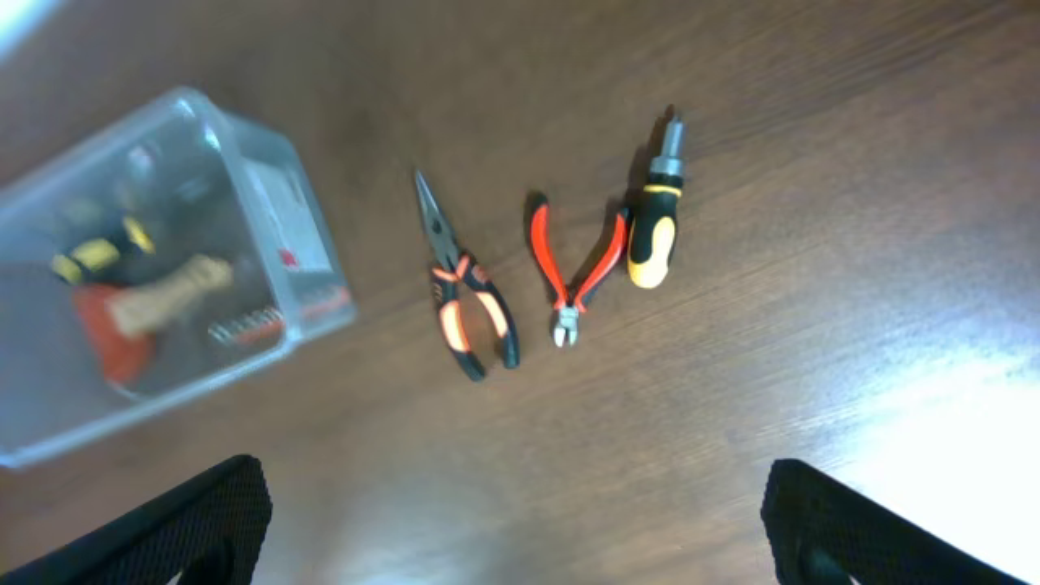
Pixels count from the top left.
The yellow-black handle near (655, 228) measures 28 millimetres across.
